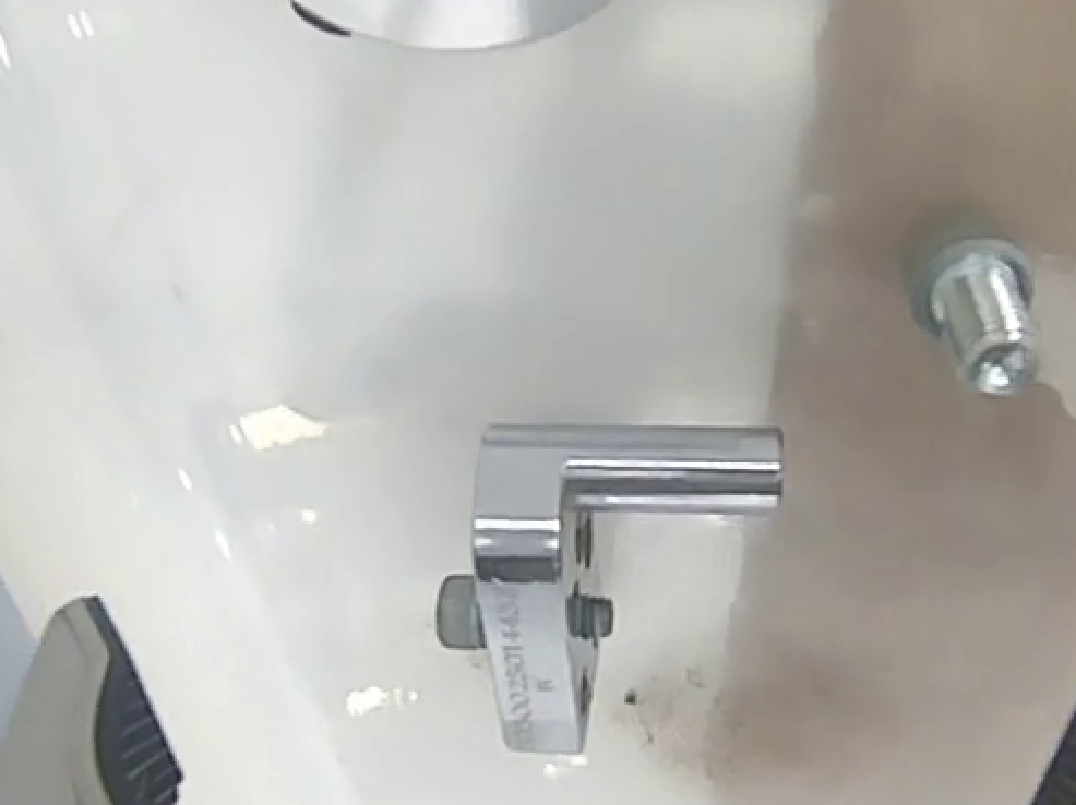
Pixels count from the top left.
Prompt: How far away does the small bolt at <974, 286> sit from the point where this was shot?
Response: 10.6 cm, roughly.

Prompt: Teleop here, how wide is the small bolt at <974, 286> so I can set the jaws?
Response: About 1.2 cm across.

